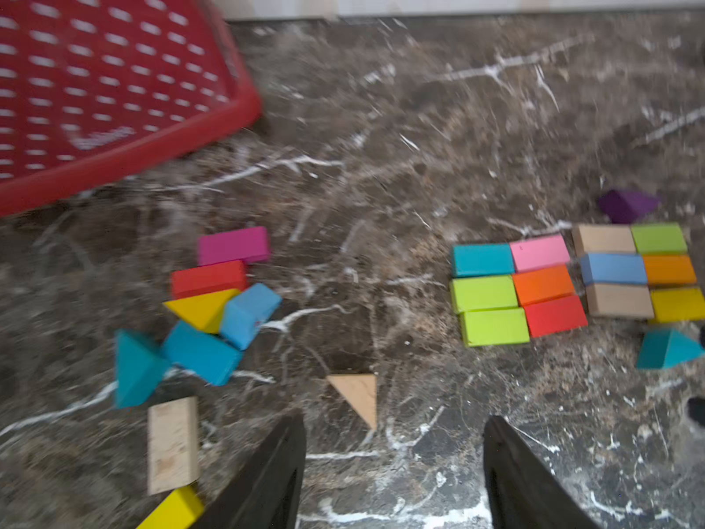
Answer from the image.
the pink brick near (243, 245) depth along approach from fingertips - 199 millimetres
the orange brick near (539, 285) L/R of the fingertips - right
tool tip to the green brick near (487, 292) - 216 millimetres
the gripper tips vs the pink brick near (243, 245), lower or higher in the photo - lower
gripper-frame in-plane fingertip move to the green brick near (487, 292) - 94 millimetres right; 66 millimetres down
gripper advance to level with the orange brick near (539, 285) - 193 millimetres
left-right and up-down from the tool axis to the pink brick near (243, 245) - 142 millimetres left; 25 millimetres down
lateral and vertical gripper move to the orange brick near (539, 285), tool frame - 150 millimetres right; 63 millimetres down
